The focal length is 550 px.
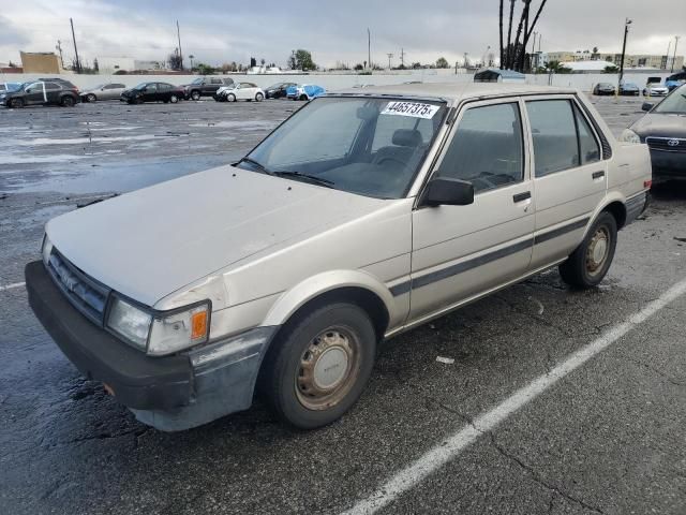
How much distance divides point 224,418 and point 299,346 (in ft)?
2.35

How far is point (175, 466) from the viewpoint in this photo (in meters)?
2.59

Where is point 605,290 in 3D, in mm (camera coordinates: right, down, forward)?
(2273, 284, 4801)

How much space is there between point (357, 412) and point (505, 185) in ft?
5.57

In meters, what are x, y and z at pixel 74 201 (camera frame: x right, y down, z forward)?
(-3.81, -0.80, 7.86)

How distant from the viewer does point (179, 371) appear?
7.27ft

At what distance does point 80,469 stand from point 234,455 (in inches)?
27.4

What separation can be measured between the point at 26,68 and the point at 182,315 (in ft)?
242

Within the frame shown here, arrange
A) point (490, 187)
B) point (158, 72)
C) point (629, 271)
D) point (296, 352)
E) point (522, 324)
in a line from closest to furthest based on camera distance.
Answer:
1. point (296, 352)
2. point (490, 187)
3. point (522, 324)
4. point (629, 271)
5. point (158, 72)

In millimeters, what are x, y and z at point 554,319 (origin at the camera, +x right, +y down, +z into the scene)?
(1615, 470, 4223)

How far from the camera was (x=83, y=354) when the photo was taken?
239 cm

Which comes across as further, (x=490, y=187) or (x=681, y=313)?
(x=681, y=313)

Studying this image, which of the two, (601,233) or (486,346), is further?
(601,233)

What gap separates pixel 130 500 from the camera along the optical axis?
2367 mm

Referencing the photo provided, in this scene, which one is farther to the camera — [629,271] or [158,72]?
[158,72]

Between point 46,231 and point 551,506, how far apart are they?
3.02 metres

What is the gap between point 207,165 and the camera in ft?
35.4

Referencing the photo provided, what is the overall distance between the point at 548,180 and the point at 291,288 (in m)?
2.21

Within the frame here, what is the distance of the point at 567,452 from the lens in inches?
106

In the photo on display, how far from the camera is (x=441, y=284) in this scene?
10.6 ft

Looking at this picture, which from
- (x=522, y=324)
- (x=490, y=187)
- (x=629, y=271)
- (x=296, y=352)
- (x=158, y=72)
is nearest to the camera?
(x=296, y=352)

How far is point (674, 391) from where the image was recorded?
322 centimetres

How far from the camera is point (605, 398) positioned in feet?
10.3
